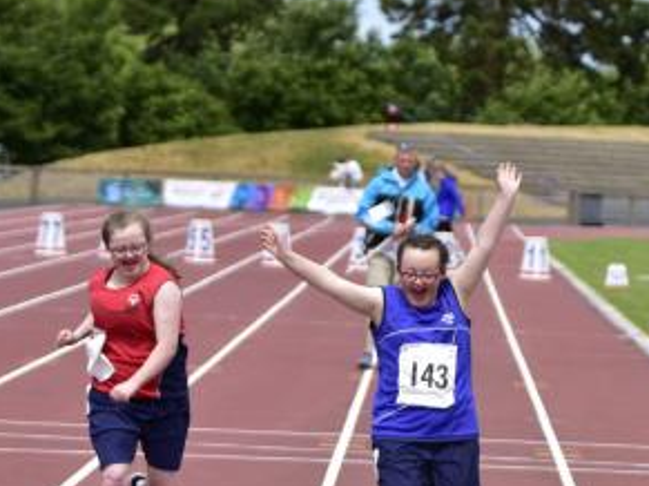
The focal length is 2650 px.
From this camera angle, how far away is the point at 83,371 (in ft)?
74.5

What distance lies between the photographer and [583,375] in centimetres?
2435

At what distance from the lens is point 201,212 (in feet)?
233

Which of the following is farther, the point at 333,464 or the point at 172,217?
the point at 172,217

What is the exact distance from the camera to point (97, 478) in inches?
613

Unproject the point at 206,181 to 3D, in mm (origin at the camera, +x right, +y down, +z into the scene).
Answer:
(-3388, -1756, 76171)

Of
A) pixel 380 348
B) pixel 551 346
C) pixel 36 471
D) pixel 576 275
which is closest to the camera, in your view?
pixel 380 348

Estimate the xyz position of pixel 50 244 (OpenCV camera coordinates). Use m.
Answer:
(-4.63, 0.02, 44.91)

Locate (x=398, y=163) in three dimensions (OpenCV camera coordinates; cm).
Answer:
(58, -62, 2071)

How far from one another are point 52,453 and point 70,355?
7691mm

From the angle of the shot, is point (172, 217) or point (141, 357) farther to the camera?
point (172, 217)

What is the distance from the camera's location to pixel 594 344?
2826cm

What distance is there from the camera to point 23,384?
21.4 meters

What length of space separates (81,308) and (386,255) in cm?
1094

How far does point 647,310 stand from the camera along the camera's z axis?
33750 millimetres

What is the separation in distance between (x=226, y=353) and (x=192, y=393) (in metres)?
3.98

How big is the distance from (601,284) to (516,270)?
171 inches

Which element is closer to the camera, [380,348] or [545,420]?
[380,348]

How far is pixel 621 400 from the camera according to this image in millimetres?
21997

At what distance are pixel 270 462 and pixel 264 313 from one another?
46.9 ft

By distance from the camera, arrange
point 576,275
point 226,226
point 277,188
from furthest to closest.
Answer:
point 277,188 > point 226,226 > point 576,275

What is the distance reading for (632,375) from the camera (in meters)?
24.5

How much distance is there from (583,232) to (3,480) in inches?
2077
